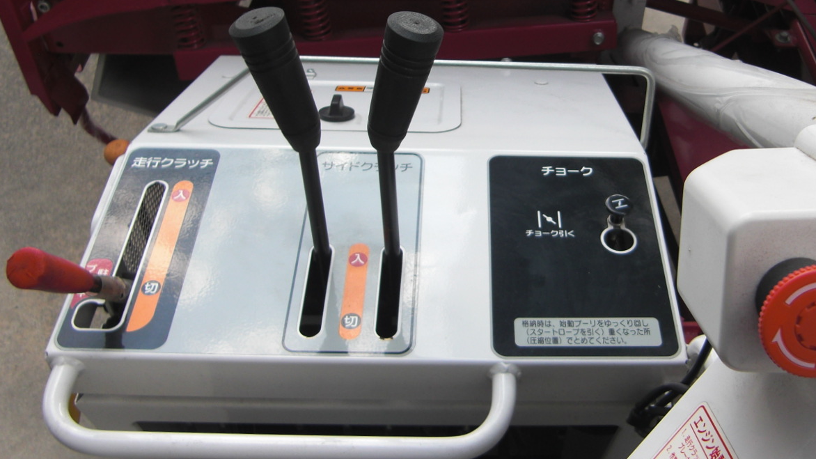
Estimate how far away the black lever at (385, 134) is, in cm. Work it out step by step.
Endpoints: (424, 14), (377, 333)
True size ≈ 19.4 cm
Apparent size = √((424 - 377)² + (333 - 14)²) = 322 px
Focal length ≈ 900 px
Distance from the camera = focal length · true size / apparent size = 900 · 19.4 / 322 = 54.2 cm
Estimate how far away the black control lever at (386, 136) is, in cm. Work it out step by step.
Endpoints: (425, 15), (375, 331)
True size ≈ 19.3 cm
Apparent size = √((425 - 375)² + (331 - 15)²) = 320 px
Distance from the camera = focal length · true size / apparent size = 900 · 19.3 / 320 = 54.3 cm
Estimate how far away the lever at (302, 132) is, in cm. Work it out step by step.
Endpoints: (234, 22), (328, 266)
True size ≈ 15.8 cm
Apparent size = √((328 - 234)² + (266 - 22)²) = 261 px
Distance from the camera = focal length · true size / apparent size = 900 · 15.8 / 261 = 54.5 cm
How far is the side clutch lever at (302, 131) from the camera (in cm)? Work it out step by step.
Endpoints: (237, 19), (330, 254)
True size ≈ 15.3 cm
Apparent size = √((330 - 237)² + (254 - 19)²) = 253 px
Distance from the camera = focal length · true size / apparent size = 900 · 15.3 / 253 = 54.4 cm
